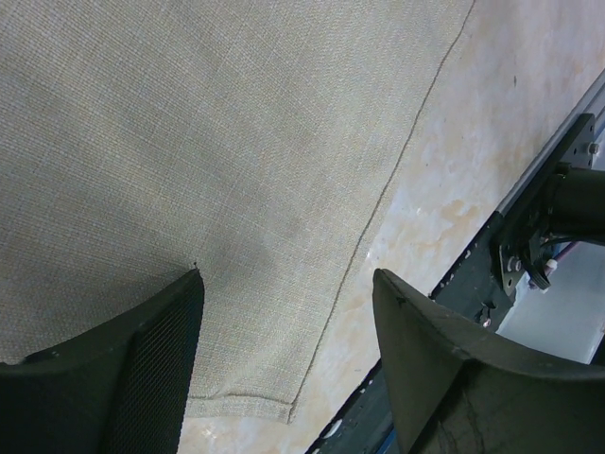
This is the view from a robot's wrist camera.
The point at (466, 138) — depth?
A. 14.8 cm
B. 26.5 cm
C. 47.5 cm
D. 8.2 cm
B
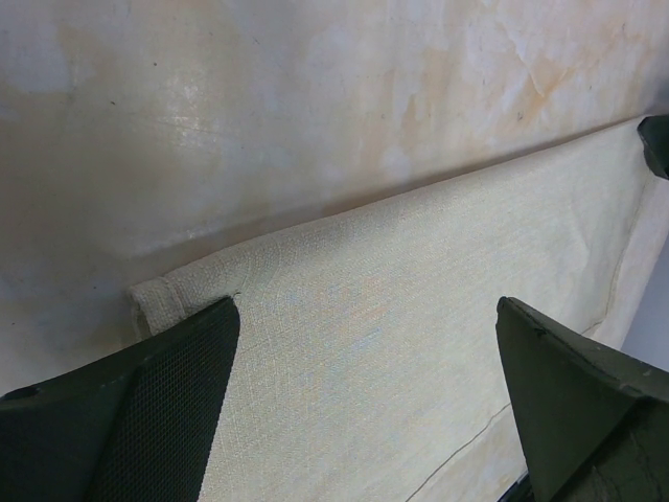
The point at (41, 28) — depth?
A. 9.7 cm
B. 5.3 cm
A
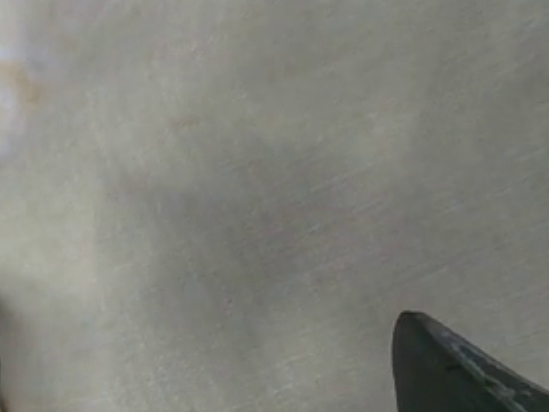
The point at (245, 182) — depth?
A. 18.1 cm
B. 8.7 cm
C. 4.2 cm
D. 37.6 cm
A
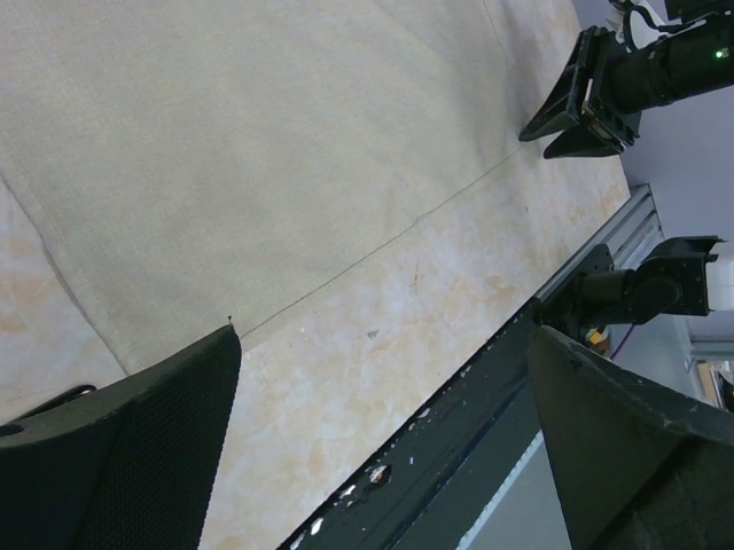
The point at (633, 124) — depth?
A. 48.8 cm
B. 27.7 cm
A
